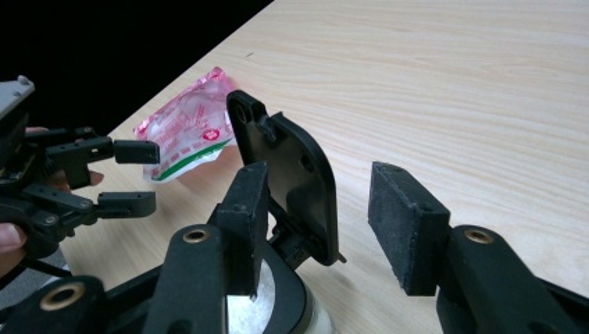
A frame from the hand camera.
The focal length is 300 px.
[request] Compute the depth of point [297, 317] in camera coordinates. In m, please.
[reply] 0.137 metres
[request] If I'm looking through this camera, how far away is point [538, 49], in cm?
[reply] 30.4 centimetres
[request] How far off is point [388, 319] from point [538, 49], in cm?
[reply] 30.7 centimetres
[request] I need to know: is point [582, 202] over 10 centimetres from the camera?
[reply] Yes
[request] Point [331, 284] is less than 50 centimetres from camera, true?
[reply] Yes
